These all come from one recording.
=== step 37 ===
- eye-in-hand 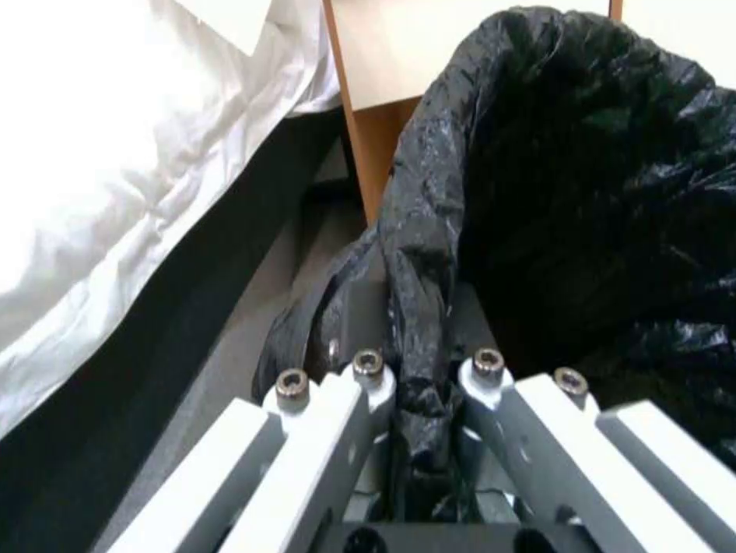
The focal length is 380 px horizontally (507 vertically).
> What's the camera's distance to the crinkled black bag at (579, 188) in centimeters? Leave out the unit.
18.4
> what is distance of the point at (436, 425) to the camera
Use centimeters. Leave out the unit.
8.8
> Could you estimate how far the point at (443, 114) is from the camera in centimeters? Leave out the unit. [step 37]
12.0
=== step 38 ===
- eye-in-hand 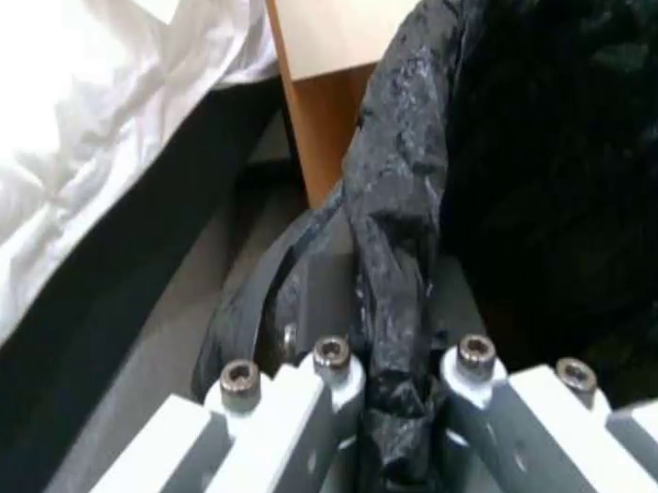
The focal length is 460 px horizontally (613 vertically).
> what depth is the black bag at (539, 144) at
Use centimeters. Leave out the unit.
18.5
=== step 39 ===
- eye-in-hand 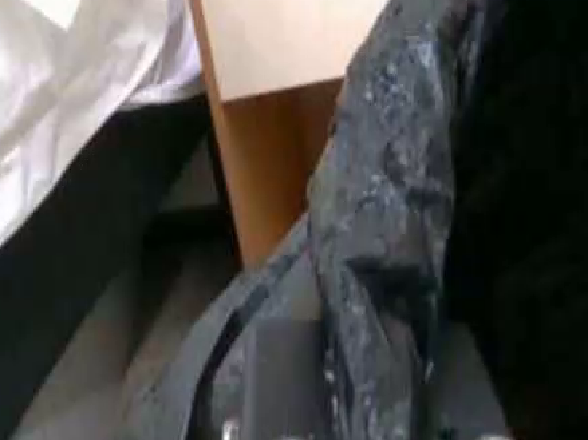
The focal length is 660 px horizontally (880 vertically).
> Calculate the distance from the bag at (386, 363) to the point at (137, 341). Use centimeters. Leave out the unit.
89.5
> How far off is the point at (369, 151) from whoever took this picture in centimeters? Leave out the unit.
11.6
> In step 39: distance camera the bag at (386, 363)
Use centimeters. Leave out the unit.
10.0
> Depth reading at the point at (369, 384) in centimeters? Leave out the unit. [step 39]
9.8
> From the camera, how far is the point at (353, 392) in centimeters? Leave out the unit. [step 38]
9.1
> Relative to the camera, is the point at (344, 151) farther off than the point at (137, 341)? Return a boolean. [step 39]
false
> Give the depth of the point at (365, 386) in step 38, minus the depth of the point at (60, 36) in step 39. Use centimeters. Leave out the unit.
-38.6
